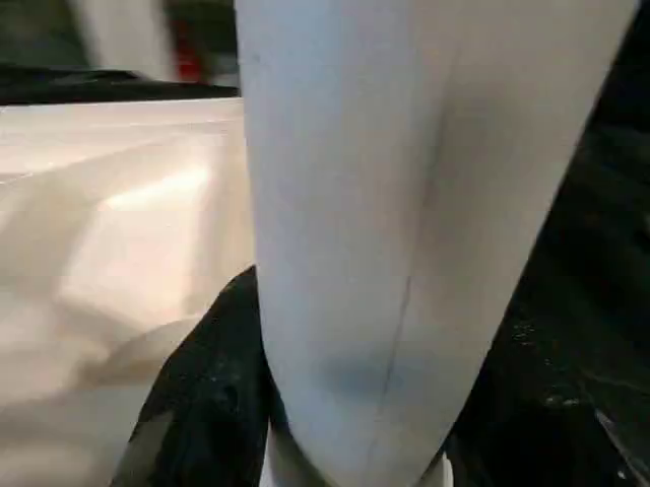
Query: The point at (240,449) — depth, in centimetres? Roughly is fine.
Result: 6 cm
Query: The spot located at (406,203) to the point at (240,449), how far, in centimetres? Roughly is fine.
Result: 5 cm
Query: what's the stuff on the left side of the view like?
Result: It's a pale, shiny surface with soft folds and bright reflections.
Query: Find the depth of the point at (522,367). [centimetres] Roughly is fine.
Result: 6 cm
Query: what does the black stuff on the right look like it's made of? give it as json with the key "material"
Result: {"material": "plastic"}
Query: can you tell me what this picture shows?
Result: A blurry close-up of a big smooth whitish object pointing down, with shiny black material around it and a pale, glossy surface to the left.
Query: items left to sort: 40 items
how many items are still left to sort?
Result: 40 items
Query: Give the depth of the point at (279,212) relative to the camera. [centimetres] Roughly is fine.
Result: 6 cm
